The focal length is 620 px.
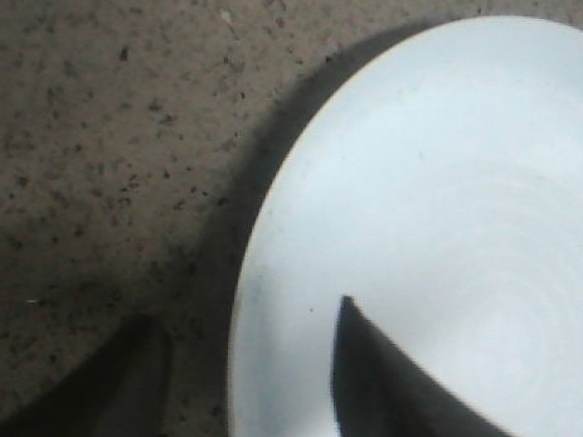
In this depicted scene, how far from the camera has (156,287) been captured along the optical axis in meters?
0.143

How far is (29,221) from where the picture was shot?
13.2cm

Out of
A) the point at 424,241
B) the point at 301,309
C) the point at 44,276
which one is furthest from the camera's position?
the point at 424,241

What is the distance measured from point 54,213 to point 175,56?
4.9 cm

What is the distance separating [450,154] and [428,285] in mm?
39

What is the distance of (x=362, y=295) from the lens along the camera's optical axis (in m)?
0.163

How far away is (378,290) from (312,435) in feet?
0.133

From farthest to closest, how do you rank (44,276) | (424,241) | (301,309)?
(424,241), (301,309), (44,276)

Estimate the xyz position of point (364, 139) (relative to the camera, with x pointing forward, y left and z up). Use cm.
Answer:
(16.2, -1.9, 2.1)

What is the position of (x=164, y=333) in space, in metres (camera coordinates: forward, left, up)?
(0.123, 0.025, -0.023)

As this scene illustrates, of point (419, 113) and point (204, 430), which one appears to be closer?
point (204, 430)

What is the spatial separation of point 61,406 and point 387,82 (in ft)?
0.367

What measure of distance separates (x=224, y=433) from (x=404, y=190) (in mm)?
80

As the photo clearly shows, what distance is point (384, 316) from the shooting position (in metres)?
0.166

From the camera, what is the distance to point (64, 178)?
13.7cm

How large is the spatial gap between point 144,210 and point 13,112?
0.036 m

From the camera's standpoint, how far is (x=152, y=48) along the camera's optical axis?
0.149 meters

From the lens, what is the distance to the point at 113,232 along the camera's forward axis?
140 millimetres

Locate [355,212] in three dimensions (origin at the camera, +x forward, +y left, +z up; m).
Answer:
(0.163, -0.017, 0.002)

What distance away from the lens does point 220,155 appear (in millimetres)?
153

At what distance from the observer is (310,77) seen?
0.167 meters

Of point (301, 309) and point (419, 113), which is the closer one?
point (301, 309)

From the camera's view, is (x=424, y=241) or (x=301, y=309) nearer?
(x=301, y=309)
